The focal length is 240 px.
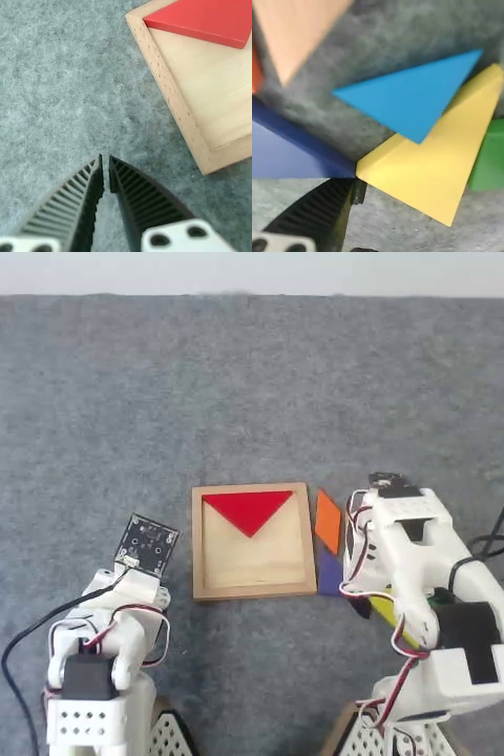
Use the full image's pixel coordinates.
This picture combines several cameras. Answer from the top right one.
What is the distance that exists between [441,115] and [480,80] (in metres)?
0.017

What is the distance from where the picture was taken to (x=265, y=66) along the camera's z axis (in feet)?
0.258

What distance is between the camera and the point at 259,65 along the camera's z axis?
7.9 cm

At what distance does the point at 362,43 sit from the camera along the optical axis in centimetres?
7.3

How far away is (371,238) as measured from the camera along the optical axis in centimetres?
15.4

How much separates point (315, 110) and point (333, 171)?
1.11 inches

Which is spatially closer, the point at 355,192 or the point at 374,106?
the point at 374,106

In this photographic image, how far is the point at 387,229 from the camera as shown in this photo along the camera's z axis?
145 mm

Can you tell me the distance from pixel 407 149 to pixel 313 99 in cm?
4.0

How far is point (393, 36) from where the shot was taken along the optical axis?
0.072 m

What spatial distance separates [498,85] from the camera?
0.076 m

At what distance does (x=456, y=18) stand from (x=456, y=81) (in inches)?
0.72

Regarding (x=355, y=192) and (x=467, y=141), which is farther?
(x=355, y=192)

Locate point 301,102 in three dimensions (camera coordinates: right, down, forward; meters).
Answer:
(-0.028, -0.009, 0.087)

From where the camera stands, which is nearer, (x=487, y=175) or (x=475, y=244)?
(x=487, y=175)

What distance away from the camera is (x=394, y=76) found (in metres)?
0.075

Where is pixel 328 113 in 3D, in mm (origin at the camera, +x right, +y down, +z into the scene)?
(-19, -5, 90)
